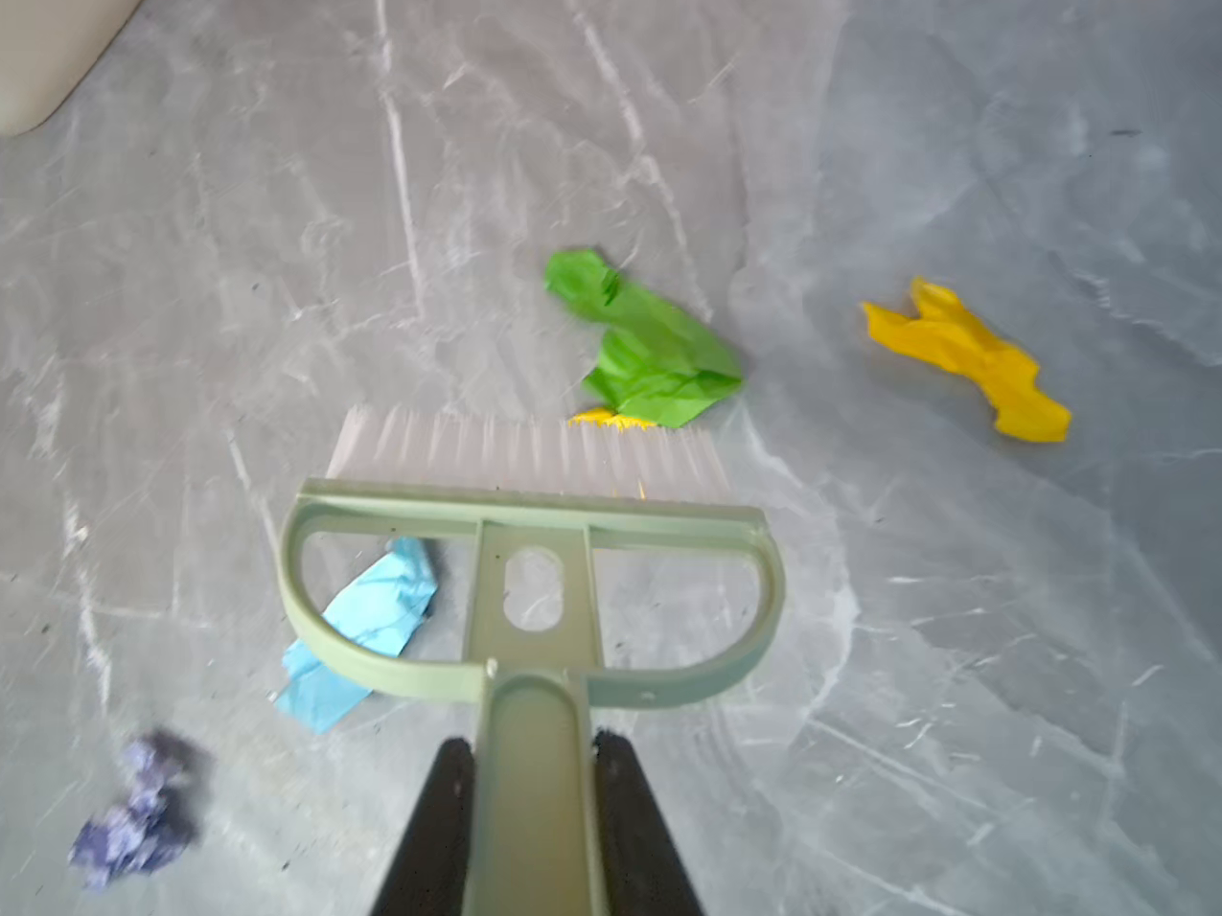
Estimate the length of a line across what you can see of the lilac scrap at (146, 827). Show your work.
Actual size ~ 3.6 cm
Endpoints: (109, 807), (184, 848)
Size in pixels = sqrt((184 - 109)**2 + (848 - 807)**2) = 85 px
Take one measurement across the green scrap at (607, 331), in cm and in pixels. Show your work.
Actual size ~ 9.3 cm
Endpoints: (548, 288), (710, 406)
Size in pixels = sqrt((710 - 548)**2 + (406 - 288)**2) = 200 px
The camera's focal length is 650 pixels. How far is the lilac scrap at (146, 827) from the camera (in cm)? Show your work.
Depth = focal length * actual size / size in pixels = 650 * 3.6 / 85 = 27.5 cm
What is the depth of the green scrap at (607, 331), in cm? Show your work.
Depth = focal length * actual size / size in pixels = 650 * 9.3 / 200 = 30.2 cm
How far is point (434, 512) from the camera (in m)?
0.11
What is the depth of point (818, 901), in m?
0.24
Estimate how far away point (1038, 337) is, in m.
0.28
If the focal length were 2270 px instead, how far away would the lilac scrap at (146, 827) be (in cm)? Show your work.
Depth = focal length * actual size / size in pixels = 2270 * 3.6 / 85 = 96.1 cm
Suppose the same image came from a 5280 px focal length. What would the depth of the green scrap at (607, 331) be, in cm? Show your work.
Depth = focal length * actual size / size in pixels = 5280 * 9.3 / 200 = 245.5 cm
